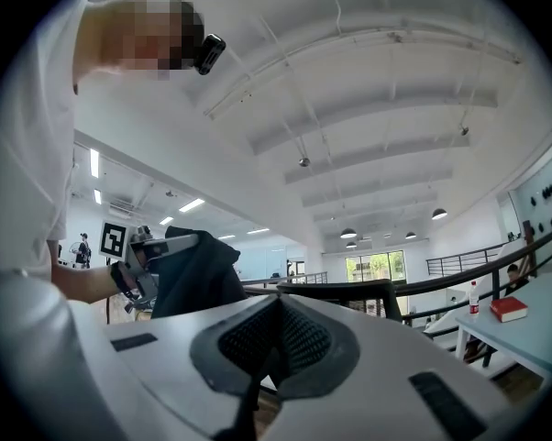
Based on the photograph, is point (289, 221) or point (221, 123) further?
point (289, 221)

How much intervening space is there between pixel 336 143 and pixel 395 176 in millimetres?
2368

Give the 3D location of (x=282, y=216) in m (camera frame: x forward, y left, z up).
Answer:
(3.621, -0.178, 0.095)

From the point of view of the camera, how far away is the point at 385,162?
2819mm

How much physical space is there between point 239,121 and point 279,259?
4.844 metres

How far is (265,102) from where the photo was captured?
176.7 centimetres

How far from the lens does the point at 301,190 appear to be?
4235 millimetres

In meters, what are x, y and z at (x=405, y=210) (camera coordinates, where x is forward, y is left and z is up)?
(4.230, -5.078, 0.426)

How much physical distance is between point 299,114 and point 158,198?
480.6 centimetres

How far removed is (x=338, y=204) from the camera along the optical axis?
183.81 inches

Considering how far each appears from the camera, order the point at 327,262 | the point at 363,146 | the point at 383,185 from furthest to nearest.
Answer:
the point at 327,262, the point at 383,185, the point at 363,146

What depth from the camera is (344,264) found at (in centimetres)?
581.8

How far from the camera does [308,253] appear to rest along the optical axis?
5255mm

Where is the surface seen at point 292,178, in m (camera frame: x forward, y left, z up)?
(3.662, -0.429, 1.145)

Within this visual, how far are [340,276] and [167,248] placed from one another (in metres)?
6.709

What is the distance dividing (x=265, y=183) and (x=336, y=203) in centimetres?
287.4

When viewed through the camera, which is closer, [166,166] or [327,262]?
[166,166]

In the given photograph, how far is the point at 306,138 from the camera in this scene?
2488 mm

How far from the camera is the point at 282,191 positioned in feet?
12.332

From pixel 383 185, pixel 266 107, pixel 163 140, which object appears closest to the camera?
pixel 163 140

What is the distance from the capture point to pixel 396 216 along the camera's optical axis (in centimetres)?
480.2

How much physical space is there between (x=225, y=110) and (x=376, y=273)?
25.502 feet

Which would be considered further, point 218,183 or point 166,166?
point 218,183
